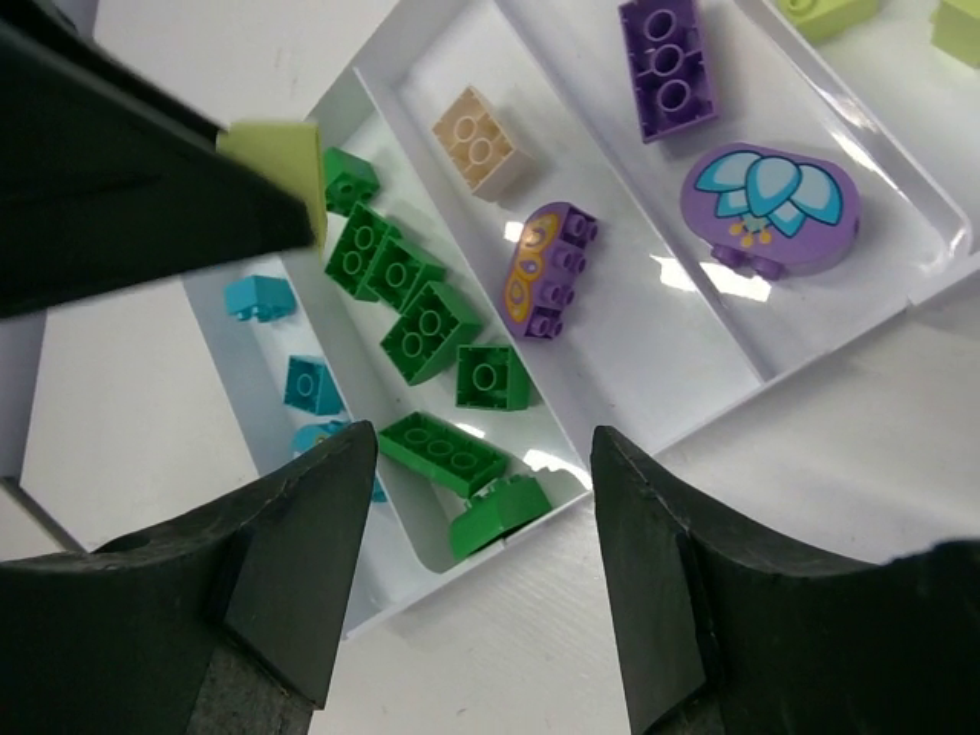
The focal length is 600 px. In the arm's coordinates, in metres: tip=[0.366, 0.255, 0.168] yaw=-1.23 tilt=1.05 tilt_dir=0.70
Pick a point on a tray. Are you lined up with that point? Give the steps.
Tray: pixel (671, 340)
Where the gripper would land if it went straight down: (665, 424)
Error right in the picture ≈ 0.005 m
Error up in the picture ≈ 0.038 m
Picture right, in the arm's axes = (cos(yaw), sin(yaw)) = (cos(-1.23), sin(-1.23)) = (0.334, -0.942)
Picture up, in the arm's axes = (-sin(yaw), cos(yaw)) = (0.942, 0.334)
Move = error right × picture right + error up × picture up = 0.005 × (0.334, -0.942) + 0.038 × (0.942, 0.334) = (0.037, 0.008) m
Target = tip + move = (0.366, 0.255) + (0.037, 0.008) = (0.403, 0.263) m
Distance to move = √(0.037² + 0.008²) = 0.038 m
Lined up (within 0.02 m)? 0.038 ≥ 0.02, so no
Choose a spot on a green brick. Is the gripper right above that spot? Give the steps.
Green brick: pixel (461, 463)
Where the gripper would land if it went straight down: (665, 424)
Error right in the picture ≈ -0.100 m
Error up in the picture ≈ -0.021 m
Picture right, in the arm's axes = (cos(yaw), sin(yaw)) = (cos(-1.23), sin(-1.23)) = (0.334, -0.942)
Picture up, in the arm's axes = (-sin(yaw), cos(yaw)) = (0.942, 0.334)
Move = error right × picture right + error up × picture up = -0.100 × (0.334, -0.942) + (-0.021) × (0.942, 0.334) = (-0.053, 0.087) m
Target = tip + move = (0.366, 0.255) + (-0.053, 0.087) = (0.313, 0.342) m
Distance to move = √((-0.053)² + 0.087²) = 0.102 m
Lined up (within 0.02 m)? 0.102 ≥ 0.02, so no
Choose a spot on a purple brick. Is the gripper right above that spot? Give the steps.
Purple brick: pixel (665, 45)
Where the gripper would land if it went straight down: (665, 424)
Error right in the picture ≈ 0.013 m
Error up in the picture ≈ 0.160 m
Picture right, in the arm's axes = (cos(yaw), sin(yaw)) = (cos(-1.23), sin(-1.23)) = (0.334, -0.942)
Picture up, in the arm's axes = (-sin(yaw), cos(yaw)) = (0.942, 0.334)
Move = error right × picture right + error up × picture up = 0.013 × (0.334, -0.942) + 0.160 × (0.942, 0.334) = (0.155, 0.041) m
Target = tip + move = (0.366, 0.255) + (0.155, 0.041) = (0.521, 0.296) m
Distance to move = √(0.155² + 0.041²) = 0.160 m
Lined up (within 0.02 m)? 0.160 ≥ 0.02, so no
